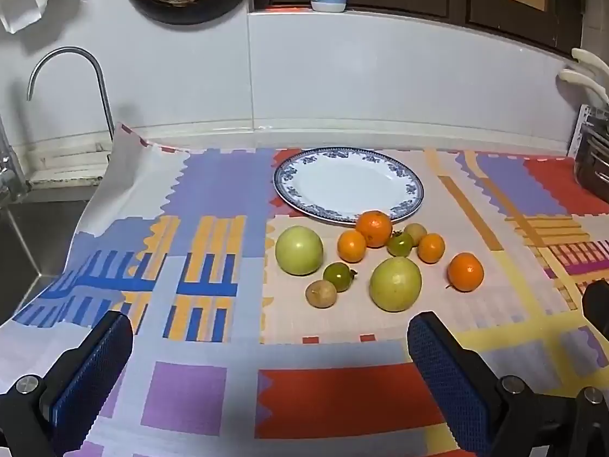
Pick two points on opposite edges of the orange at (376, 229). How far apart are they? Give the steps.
Real span ≈ 4.1 cm
Endpoints: (365, 212), (386, 242)
Span in pixels = √((386 - 365)² + (242 - 212)²) = 37 px
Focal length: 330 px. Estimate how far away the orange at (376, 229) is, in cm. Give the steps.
Distance from the camera = focal length · real span / span in pixels = 330 · 4.1 / 37 = 36.6 cm
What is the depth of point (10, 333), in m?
0.277
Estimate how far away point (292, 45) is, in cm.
48.8
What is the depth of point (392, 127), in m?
0.558
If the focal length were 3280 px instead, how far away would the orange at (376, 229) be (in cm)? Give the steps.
Distance from the camera = focal length · real span / span in pixels = 3280 · 4.1 / 37 = 363.5 cm
